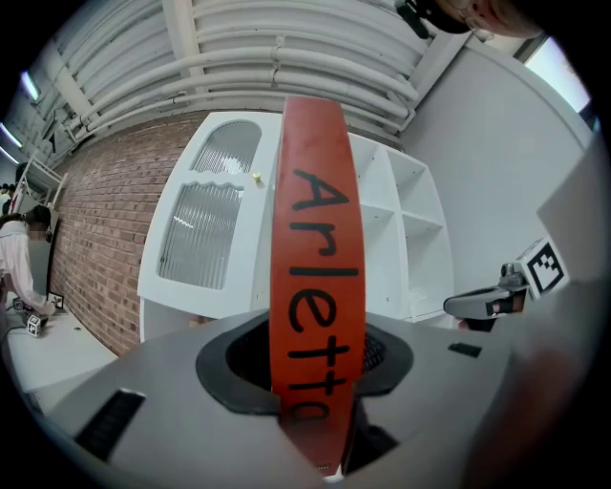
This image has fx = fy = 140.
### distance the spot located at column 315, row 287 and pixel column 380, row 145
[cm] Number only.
67.9

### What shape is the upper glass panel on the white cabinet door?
Arched, rounded at the top

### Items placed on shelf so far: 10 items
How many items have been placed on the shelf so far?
10 items

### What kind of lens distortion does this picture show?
Strong fisheye curving with dark corners

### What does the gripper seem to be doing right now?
Holding up a red, lettered object

